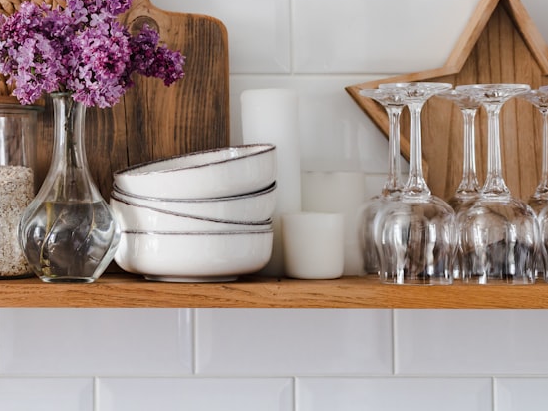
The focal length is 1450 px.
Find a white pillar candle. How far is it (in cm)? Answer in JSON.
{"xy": [285, 136], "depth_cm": 147.6}
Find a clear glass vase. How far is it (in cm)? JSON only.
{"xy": [68, 209], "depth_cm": 137.4}
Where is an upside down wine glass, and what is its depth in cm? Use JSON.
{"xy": [415, 211], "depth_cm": 138.8}
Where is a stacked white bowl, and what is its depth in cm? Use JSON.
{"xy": [197, 213], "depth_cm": 137.1}
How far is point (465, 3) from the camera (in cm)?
158.2
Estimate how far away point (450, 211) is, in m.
1.397
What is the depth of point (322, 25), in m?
1.583
